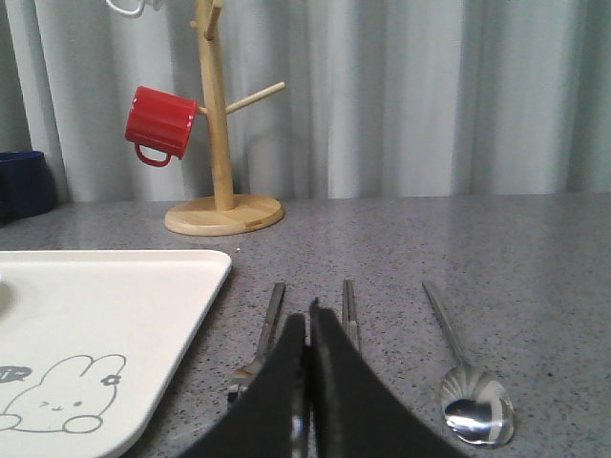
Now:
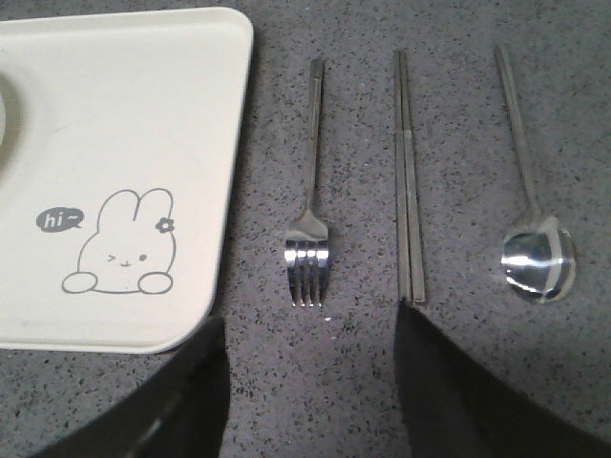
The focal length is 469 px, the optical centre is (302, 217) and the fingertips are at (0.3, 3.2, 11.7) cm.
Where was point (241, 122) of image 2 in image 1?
[205, 314]
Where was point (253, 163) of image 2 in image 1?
[211, 341]
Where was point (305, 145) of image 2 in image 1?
[261, 331]
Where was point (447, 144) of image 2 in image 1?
[387, 333]
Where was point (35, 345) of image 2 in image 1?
out of view
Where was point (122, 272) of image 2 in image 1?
[51, 415]
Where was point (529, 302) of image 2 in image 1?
[474, 447]
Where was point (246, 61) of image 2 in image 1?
[220, 279]
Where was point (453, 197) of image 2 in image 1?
[394, 367]
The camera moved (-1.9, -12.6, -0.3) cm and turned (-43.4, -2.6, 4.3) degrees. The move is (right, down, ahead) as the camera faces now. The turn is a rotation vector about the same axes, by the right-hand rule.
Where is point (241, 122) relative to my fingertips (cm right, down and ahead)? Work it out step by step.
In image 1: (205, 314)
Lens distortion: small
Corrected for the turn = (205, 314) rotated by (43.4, 2.6, -4.3) degrees = (209, -64)
Parallax in y = -64 − 122 = -186 px
Pixels from centre = -64 − 217 = -281 px
Depth = (focal length × move down − pixels from centre × move ahead) ÷ parallax = (469 × (-12.6) − (-281) × (-0.3)) ÷ (-186) = (-5909.4 − 84.3) ÷ (-186) = -5993.7 ÷ (-186) = 32.2 cm
Right of the camera = (x − centre x) × depth ÷ focal length = (241 − 302) × 32.2 ÷ 469 = -4.2 cm
Down from the camera = (y − centre y) × depth ÷ focal length = (122 − 217) × 32.2 ÷ 469 = -6.5 cm
Offset = (right, down, depth) − fingertips = (-4.2, -6.5, 32.2) − (0.3, 3.2, 11.7) = (-4.5, -9.7, 20.5) cm
Would the fingertips close on that exact spot? no
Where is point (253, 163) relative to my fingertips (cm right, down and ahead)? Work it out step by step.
In image 1: (211, 341)
Lens distortion: small
Corrected for the turn = (211, 341) rotated by (43.4, 2.6, -4.3) degrees = (222, -31)
Parallax in y = -31 − 163 = -194 px
Pixels from centre = -31 − 217 = -248 px
Depth = (focal length × move down − pixels from centre × move ahead) ÷ parallax = (469 × (-12.6) − (-248) × (-0.3)) ÷ (-194) = (-5909.4 − 74.4) ÷ (-194) = -5983.8 ÷ (-194) = 30.8 cm
Right of the camera = (x − centre x) × depth ÷ focal length = (253 − 302) × 30.8 ÷ 469 = -3.2 cm
Down from the camera = (y − centre y) × depth ÷ focal length = (163 − 217) × 30.8 ÷ 469 = -3.5 cm
Offset = (right, down, depth) − fingertips = (-3.2, -3.5, 30.8) − (0.3, 3.2, 11.7) = (-3.5, -6.7, 19.1) cm
Would the fingertips close on that exact spot? no
